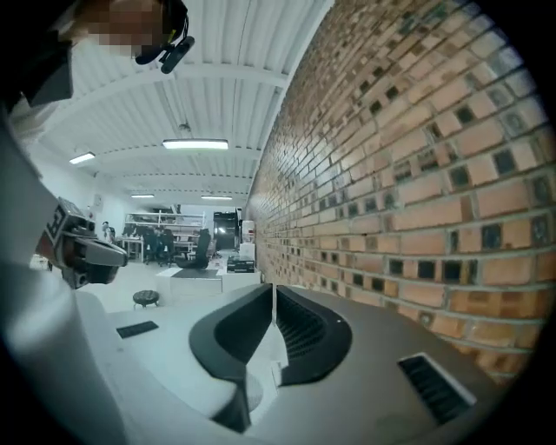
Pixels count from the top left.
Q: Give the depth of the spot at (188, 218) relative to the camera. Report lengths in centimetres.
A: 492.4
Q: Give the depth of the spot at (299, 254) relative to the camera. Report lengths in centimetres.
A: 82.4
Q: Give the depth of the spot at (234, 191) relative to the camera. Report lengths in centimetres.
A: 519.9
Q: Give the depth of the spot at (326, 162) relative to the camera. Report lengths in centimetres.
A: 56.8
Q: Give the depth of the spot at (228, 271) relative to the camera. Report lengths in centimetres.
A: 160.5
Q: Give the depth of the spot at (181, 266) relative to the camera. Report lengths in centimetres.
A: 205.4
